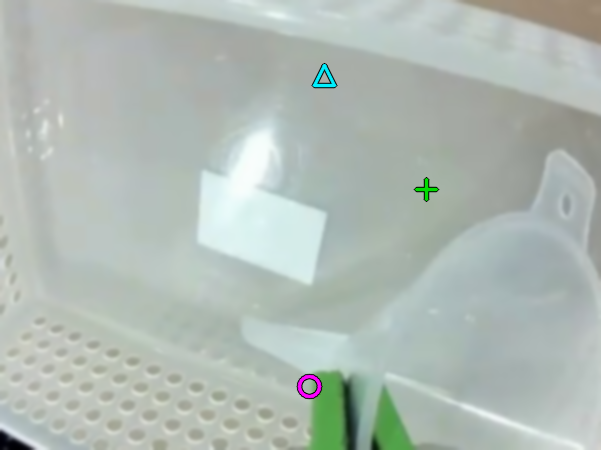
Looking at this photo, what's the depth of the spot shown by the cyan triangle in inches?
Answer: 7.6 in.
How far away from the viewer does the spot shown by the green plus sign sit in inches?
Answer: 7.9 in.
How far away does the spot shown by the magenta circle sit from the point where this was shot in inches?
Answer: 10.9 in.
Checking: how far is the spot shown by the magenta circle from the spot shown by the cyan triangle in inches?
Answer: 5.9 in.
